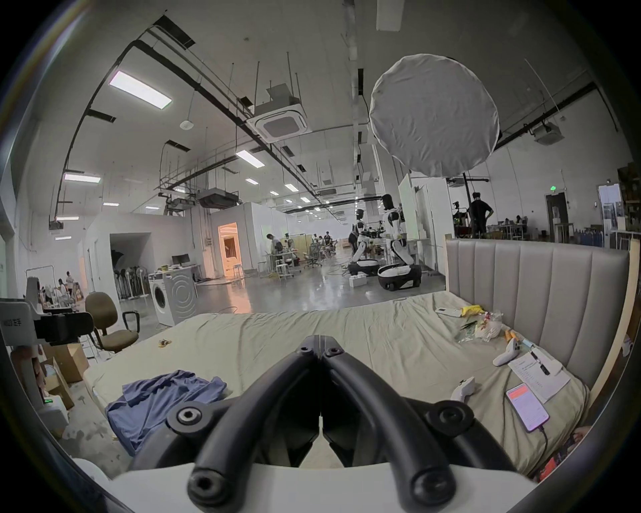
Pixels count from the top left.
Question: Distance of the surface at (332, 128) relative to the surface at (191, 154)?
A: 10.9 m
B: 5.5 m
Answer: B: 5.5 m

Question: Distance of the surface at (217, 127) relative to the surface at (433, 188)?
A: 6.3 m
B: 3.5 m
Answer: A: 6.3 m

Question: Distance of the surface at (177, 244) relative to the surface at (166, 298)?
A: 10.6 m
B: 5.7 m
Answer: B: 5.7 m

Question: Could you estimate how far the surface at (177, 244) is from the camera?
A: 4.3 m
B: 3.0 m
C: 9.1 m
D: 6.3 m
Answer: D: 6.3 m

Question: At what distance from the camera does the surface at (166, 298) appear?
A: 3.6 m
B: 2.1 m
Answer: B: 2.1 m

